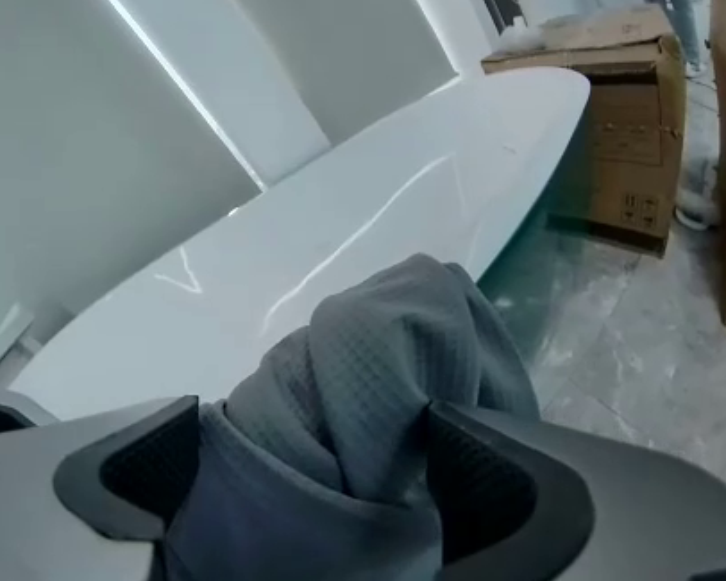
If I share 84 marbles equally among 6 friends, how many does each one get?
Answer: Each friend gets 14 marbles.
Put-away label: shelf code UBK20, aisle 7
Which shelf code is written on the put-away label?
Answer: The shelf code is UBK20.
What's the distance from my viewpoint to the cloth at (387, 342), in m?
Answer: 0.090
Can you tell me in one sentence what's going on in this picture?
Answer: A gripper holds a bunched-up grey cloth over a glossy white surface with a rounded end, with cardboard boxes standing on the grey floor beyond.
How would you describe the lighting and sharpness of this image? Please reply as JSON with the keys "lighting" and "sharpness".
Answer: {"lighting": "cool indoor light with bright reflections on the white surface", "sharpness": "somewhat soft"}
